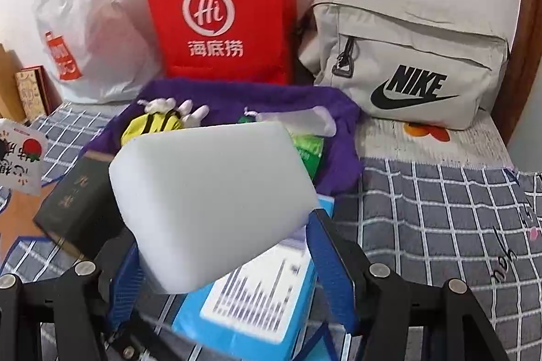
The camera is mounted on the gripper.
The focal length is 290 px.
Operator: If sunlight bounced off a mirror at the dark book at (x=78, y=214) and landed on the white sponge block at (x=210, y=197), which way in the frame would the reflected light travel, left or right?
[a] left
[b] right
Robot: [b]
Operator: Splitting the picture with one vertical line so the white sponge block at (x=210, y=197) and the dark book land on different sides, which side gets the white sponge block at (x=210, y=197): right or left?
[a] right
[b] left
Robot: [a]
Operator: Someone says the dark book is nearer to the camera than the white sponge block at (x=210, y=197). Are they right?
[a] yes
[b] no
Robot: [b]
